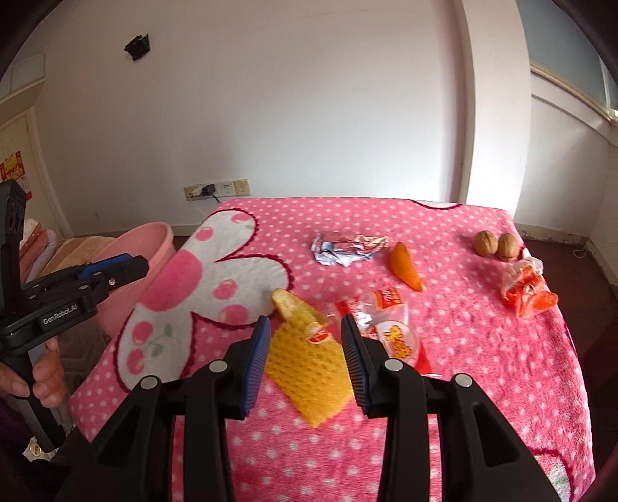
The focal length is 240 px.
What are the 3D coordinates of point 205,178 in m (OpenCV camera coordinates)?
(-0.536, -0.438, 1.116)

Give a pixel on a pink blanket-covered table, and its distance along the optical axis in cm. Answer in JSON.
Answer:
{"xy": [494, 375], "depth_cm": 13.3}

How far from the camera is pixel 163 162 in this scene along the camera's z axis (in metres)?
1.09

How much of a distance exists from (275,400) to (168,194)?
1.45m

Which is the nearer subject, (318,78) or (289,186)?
(318,78)

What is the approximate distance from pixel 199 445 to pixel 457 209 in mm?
398

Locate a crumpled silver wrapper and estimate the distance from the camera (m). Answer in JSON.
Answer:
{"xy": [344, 247], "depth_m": 0.261}

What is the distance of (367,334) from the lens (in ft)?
0.57

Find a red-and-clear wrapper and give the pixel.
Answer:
(390,324)

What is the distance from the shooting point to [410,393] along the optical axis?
0.06 metres

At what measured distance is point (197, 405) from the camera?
2.19 inches

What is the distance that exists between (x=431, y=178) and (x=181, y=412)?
3.529 feet

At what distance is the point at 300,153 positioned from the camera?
0.94m

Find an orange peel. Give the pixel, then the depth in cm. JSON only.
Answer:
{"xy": [406, 266], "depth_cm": 22.7}

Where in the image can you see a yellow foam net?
(309, 371)

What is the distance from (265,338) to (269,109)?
39.49 inches

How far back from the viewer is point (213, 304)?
0.24m

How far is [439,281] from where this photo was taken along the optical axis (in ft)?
0.74

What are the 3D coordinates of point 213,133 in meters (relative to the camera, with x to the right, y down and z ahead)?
(-0.444, -0.611, 0.942)

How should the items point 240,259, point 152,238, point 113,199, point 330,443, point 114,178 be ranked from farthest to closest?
point 113,199, point 114,178, point 152,238, point 240,259, point 330,443

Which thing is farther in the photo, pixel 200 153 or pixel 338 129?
pixel 200 153

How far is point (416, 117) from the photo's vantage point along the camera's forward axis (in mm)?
727

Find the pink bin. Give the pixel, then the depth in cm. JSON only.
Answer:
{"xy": [143, 247], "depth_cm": 39.7}
